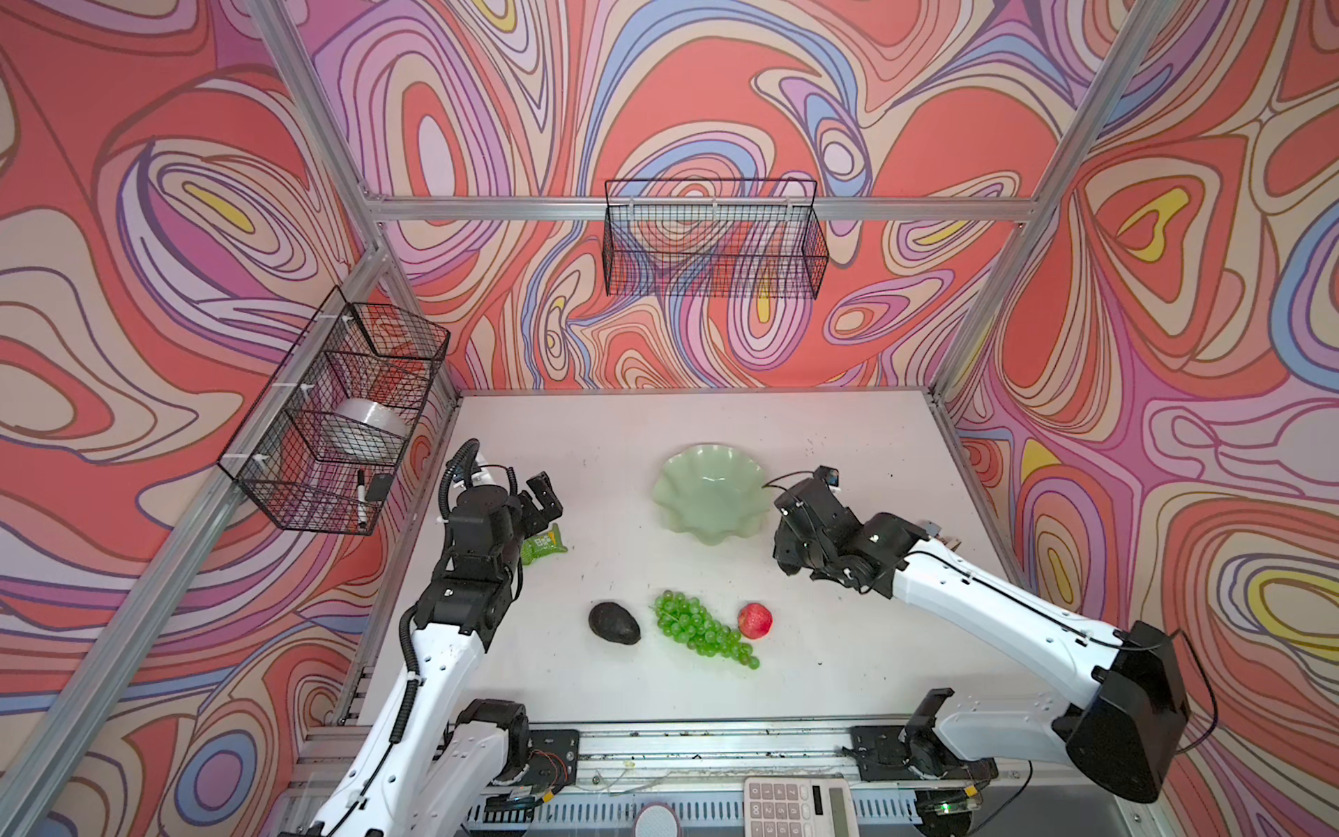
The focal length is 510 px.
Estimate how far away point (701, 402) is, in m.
1.277
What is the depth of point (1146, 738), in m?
0.396
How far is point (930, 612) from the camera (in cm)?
53.1
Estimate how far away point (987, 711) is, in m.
0.584
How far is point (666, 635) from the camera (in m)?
0.845
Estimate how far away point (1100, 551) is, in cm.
80.4
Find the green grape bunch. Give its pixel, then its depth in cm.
(683, 617), 82.7 cm
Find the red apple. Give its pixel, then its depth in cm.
(754, 619), 83.4 cm
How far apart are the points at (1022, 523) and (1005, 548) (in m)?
0.069
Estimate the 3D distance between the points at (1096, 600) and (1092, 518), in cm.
12.7
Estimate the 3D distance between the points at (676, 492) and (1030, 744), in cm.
65.3
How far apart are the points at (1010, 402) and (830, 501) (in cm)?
65.0
